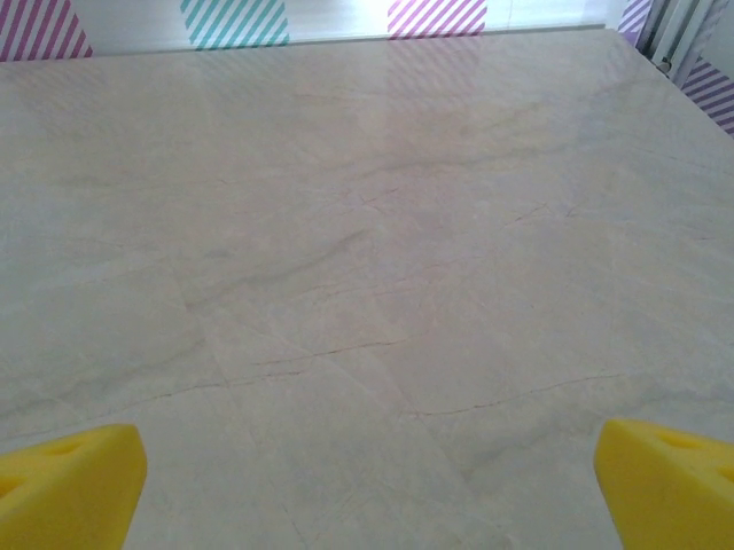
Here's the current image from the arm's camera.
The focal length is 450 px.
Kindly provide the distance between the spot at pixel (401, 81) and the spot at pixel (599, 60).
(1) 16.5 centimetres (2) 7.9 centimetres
(1)
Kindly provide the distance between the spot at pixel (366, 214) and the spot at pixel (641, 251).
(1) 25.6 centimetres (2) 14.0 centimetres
(2)
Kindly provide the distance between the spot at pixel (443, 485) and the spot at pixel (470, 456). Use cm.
1.4 centimetres.
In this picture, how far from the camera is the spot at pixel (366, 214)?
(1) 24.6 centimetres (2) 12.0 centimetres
(1)
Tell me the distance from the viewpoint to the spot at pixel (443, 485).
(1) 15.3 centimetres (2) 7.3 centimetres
(1)
